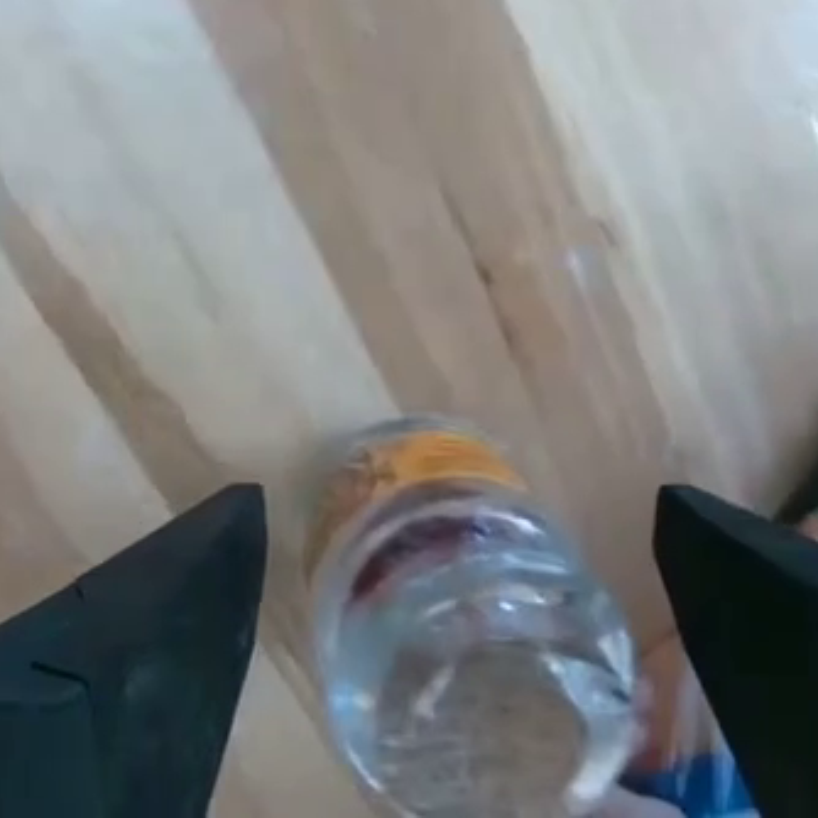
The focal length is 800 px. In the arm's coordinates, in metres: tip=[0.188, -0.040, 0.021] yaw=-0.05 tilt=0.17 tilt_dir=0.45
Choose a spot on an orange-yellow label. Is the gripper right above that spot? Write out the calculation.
Orange-yellow label: at (434, 454)
Spot straight below the gripper: (469, 518)
Gap right in the picture ≈ -0.001 m
Gap up in the picture ≈ 0.001 m
Picture right, in the arm's axes = (cos(yaw), sin(yaw)) = (cos(-0.05), sin(-0.05)) = (0.999, -0.050)
Picture up, in the arm's axes = (-sin(yaw), cos(yaw)) = (0.050, 0.999)
Move = gap right × picture right + gap up × picture up = -0.001 × (0.999, -0.050) + 0.001 × (0.050, 0.999) = (-0.001, 0.001) m
Goal = tip + move = (0.188, -0.040) + (-0.001, 0.001) = (0.187, -0.039) m
Distance to move = √((-0.001)² + 0.001²) = 0.001 m
Lined up (within 0.02 m)? 0.001 < 0.02, so yes
